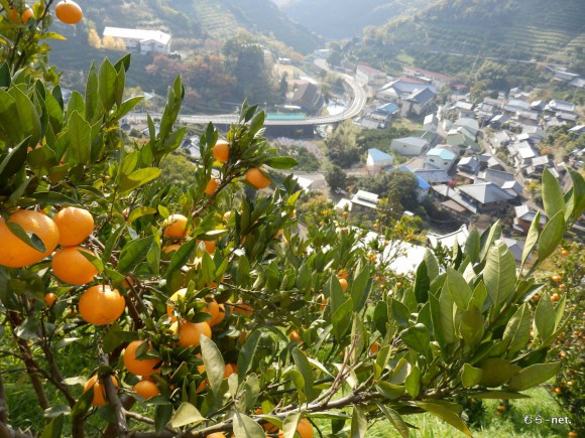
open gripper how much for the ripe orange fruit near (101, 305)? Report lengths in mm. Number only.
64
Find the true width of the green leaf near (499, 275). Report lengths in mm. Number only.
43
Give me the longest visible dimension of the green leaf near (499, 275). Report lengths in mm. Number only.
98
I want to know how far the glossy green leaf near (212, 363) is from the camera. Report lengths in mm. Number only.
795
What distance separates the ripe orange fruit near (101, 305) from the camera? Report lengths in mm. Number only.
795
